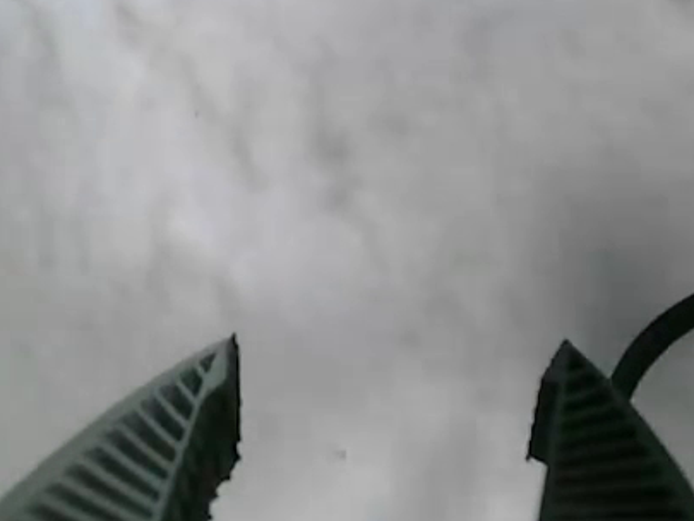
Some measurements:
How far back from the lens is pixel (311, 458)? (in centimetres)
Maybe 14.4 centimetres.

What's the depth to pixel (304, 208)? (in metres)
0.140 metres from the camera.

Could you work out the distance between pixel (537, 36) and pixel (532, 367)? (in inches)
I'd say 2.2 inches.

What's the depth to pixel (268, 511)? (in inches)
That's 5.7 inches.

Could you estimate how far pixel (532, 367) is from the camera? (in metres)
Estimated at 0.137 metres.

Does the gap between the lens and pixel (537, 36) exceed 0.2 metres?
no

